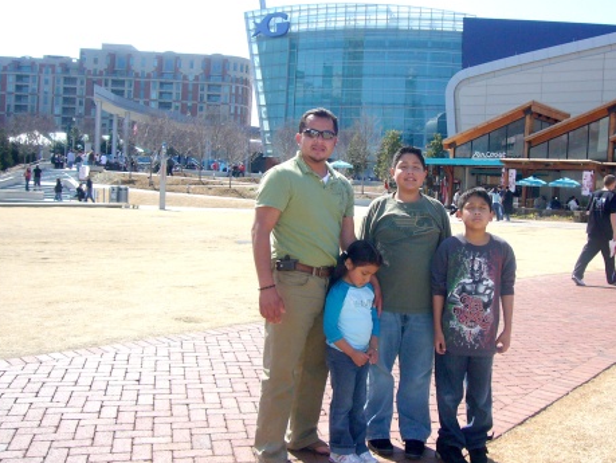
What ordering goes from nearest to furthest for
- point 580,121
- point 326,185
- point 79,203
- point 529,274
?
point 326,185 < point 529,274 < point 79,203 < point 580,121

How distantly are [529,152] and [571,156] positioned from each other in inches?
93.7

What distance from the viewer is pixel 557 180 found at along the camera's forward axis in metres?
35.4

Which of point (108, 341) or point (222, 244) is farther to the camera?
point (222, 244)

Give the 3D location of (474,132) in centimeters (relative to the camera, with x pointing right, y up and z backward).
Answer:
(1024, 611, -4152)

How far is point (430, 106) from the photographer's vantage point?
75489 mm

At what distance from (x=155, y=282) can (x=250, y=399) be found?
16.7 feet

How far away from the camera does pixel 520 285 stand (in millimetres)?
10347

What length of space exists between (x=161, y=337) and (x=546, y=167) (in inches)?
1352

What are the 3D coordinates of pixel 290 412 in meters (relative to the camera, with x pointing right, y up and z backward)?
(-0.09, -1.01, -3.85)

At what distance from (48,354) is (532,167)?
35300 millimetres

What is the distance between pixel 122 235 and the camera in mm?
16610

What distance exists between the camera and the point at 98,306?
779cm

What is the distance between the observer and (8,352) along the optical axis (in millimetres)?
5778

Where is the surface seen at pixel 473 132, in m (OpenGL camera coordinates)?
(10.17, 6.12, -41.59)

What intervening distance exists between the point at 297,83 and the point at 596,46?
131ft

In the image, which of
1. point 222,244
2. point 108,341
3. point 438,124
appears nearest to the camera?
point 108,341

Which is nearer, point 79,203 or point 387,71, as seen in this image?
point 79,203

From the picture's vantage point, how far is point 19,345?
236 inches

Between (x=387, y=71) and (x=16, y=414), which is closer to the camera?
(x=16, y=414)

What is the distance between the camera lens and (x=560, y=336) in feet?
22.8

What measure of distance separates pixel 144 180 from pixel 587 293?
135 ft

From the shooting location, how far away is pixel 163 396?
4.82 meters
